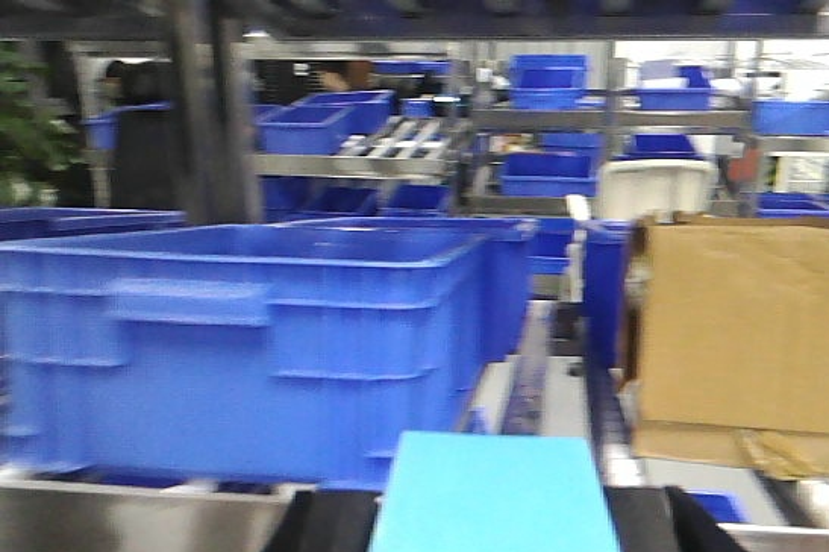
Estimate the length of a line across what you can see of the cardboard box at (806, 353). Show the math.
True span ≈ 16.6 cm
Edges: (802, 460), (811, 225)
Span in pixels = √((811 - 802)² + (460 - 225)²) = 235 px
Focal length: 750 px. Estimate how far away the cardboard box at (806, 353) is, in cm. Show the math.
Depth = focal length × true span / span in pixels = 750 × 16.6 / 235 = 53.0 cm
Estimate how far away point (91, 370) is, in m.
0.50
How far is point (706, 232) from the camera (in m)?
0.53
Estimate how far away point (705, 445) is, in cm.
55.1
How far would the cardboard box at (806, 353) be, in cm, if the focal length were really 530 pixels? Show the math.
Depth = focal length × true span / span in pixels = 530 × 16.6 / 235 = 37.4 cm
